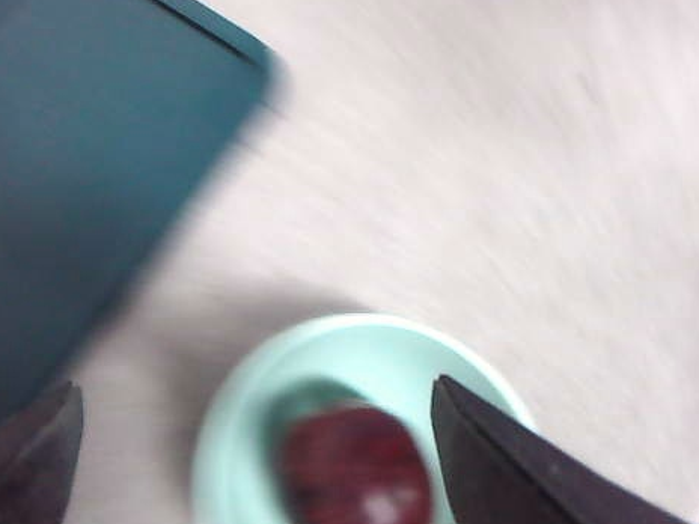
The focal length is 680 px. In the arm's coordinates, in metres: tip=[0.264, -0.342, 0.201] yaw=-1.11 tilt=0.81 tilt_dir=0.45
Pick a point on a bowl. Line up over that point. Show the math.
Bowl: pixel (235, 475)
Spot straight below the gripper: (264, 492)
Offset right in the picture ≈ -0.012 m
Offset up in the picture ≈ 0.007 m
Picture right, in the arm's axes = (cos(yaw), sin(yaw)) = (cos(-1.11), sin(-1.11)) = (0.445, -0.896)
Picture up, in the arm's axes = (-sin(yaw), cos(yaw)) = (0.896, 0.445)
Move = offset right · picture right + offset up · picture up = -0.012 · (0.445, -0.896) + 0.007 · (0.896, 0.445) = (0.001, 0.014) m
New position = tip + move = (0.264, -0.342) + (0.001, 0.014) = (0.265, -0.328) m
Distance to move = √(0.001² + 0.014²) = 0.014 m
Lined up already (within 0.02 m)? 0.014 < 0.02, so yes
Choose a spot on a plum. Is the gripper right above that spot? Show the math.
Plum: pixel (357, 487)
Spot straight below the gripper: (264, 492)
Offset right in the picture ≈ 0.032 m
Offset up in the picture ≈ -0.003 m
Picture right, in the arm's axes = (cos(yaw), sin(yaw)) = (cos(-1.11), sin(-1.11)) = (0.445, -0.896)
Picture up, in the arm's axes = (-sin(yaw), cos(yaw)) = (0.896, 0.445)
Move = offset right · picture right + offset up · picture up = 0.032 · (0.445, -0.896) + (-0.003) · (0.896, 0.445) = (0.012, -0.030) m
New position = tip + move = (0.264, -0.342) + (0.012, -0.030) = (0.276, -0.372) m
Distance to move = √(0.012² + (-0.030)²) = 0.032 m
Lined up (within 0.02 m)? 0.032 ≥ 0.02, so no
